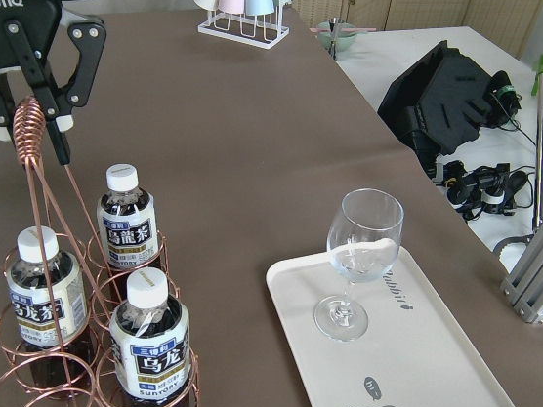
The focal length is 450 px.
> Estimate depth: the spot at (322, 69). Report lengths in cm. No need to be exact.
113 cm
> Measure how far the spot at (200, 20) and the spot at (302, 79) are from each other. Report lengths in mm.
447 mm
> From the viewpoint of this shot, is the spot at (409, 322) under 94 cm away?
yes
